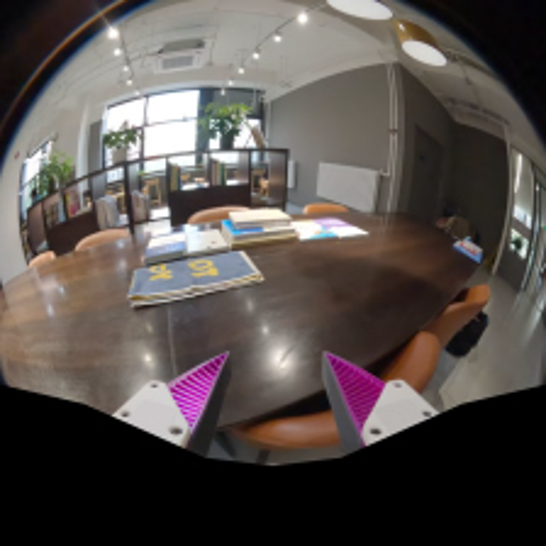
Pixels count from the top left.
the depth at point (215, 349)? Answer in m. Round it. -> 0.37m
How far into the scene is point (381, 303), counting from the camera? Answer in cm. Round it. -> 50cm
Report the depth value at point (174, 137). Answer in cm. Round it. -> 446cm
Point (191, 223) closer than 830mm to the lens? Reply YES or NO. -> NO
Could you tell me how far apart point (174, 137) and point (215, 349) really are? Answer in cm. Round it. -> 616cm
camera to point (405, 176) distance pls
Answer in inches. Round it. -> 91in
